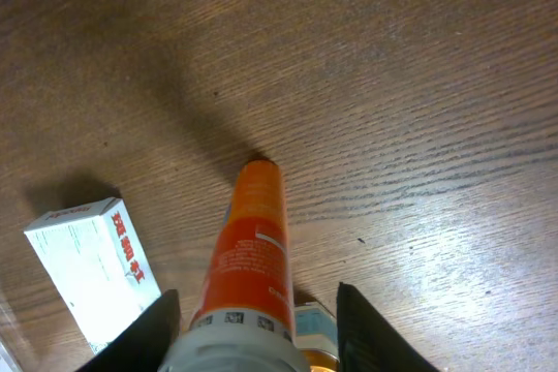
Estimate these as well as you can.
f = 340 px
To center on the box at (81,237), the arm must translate left.
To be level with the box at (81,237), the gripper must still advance 3.4 in.
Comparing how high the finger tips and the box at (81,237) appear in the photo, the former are lower.
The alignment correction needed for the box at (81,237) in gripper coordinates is 3.6 in left and 1.3 in down.
